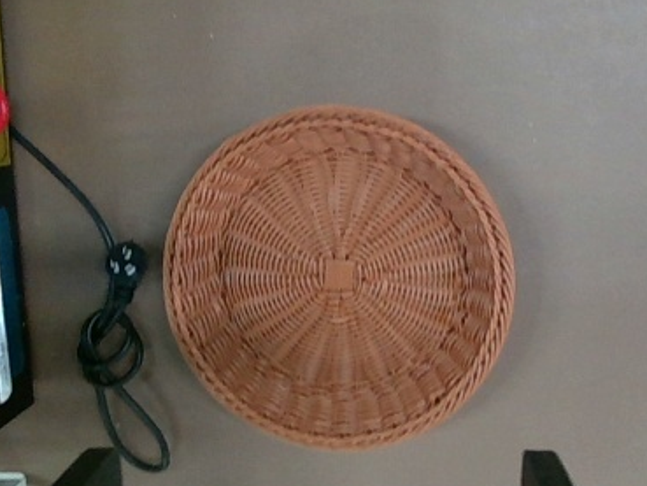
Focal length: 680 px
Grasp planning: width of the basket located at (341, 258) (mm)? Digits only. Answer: 287
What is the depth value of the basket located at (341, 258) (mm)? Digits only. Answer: 599
